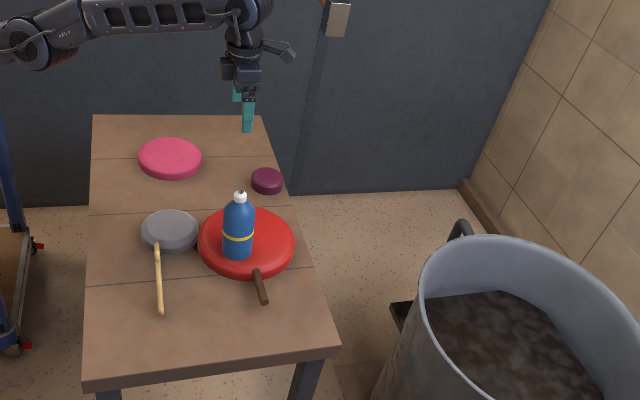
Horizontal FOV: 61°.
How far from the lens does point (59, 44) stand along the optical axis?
1.105 meters

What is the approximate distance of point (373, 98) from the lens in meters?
2.639

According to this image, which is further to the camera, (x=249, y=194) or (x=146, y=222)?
(x=249, y=194)

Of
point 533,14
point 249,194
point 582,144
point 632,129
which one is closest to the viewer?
point 249,194

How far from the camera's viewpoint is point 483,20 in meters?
2.516

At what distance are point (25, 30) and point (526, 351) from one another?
65.58 inches

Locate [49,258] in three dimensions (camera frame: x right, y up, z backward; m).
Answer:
(-1.157, -0.250, -2.315)

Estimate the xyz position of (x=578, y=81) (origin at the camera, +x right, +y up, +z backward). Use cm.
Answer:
(115.1, 52.7, -240.9)

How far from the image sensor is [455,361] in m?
1.688

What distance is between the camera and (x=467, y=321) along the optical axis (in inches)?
71.73

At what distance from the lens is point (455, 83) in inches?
106.98

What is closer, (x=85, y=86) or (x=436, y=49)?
(x=85, y=86)

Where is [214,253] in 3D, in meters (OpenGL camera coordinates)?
(-0.268, -0.136, -1.374)

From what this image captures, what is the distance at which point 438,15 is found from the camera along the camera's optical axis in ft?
7.983

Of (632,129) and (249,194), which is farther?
(632,129)

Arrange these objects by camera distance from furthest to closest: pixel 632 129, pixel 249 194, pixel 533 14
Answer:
pixel 533 14 > pixel 632 129 > pixel 249 194

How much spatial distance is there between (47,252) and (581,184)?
2.366m

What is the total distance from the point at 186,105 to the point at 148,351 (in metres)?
1.435

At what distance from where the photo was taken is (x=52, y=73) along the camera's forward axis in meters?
2.130

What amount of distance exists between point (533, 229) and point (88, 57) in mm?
2190

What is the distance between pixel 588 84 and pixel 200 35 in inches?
65.74

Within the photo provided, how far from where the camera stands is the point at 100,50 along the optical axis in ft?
6.963

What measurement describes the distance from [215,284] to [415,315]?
2.016 feet
